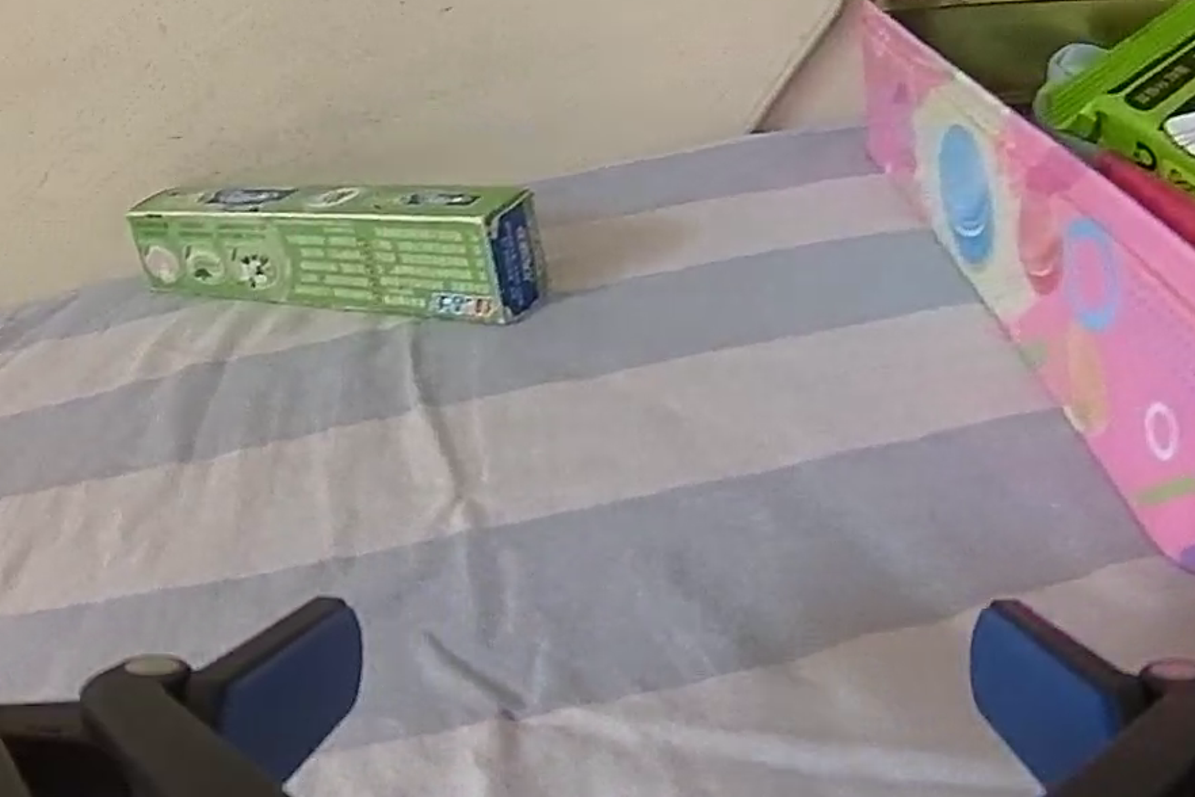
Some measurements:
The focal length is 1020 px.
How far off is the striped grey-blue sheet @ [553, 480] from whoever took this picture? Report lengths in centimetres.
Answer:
26.3 centimetres
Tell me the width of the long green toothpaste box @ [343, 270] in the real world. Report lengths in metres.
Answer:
0.046 metres
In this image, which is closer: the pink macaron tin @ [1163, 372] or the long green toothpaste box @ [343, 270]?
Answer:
the pink macaron tin
